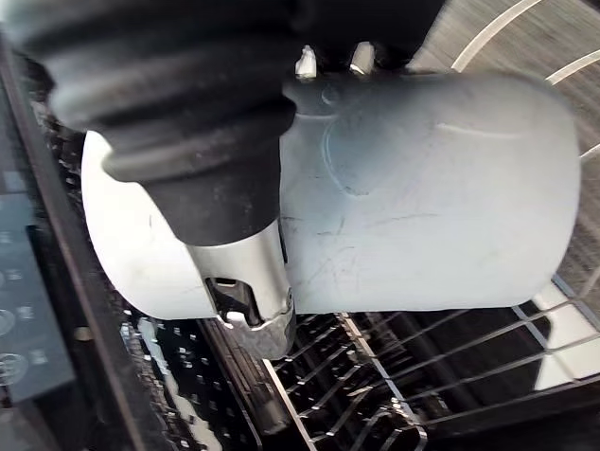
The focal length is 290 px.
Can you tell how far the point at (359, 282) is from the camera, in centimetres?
About 8.5 centimetres from the camera.
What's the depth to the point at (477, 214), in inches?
Depth: 3.1 inches.
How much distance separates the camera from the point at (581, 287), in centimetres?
About 16.2 centimetres from the camera.
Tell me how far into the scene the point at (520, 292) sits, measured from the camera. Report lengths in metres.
That's 0.089 metres.
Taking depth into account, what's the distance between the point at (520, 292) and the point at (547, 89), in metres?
I get 0.059 metres.
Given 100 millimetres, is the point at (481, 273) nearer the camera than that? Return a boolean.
true
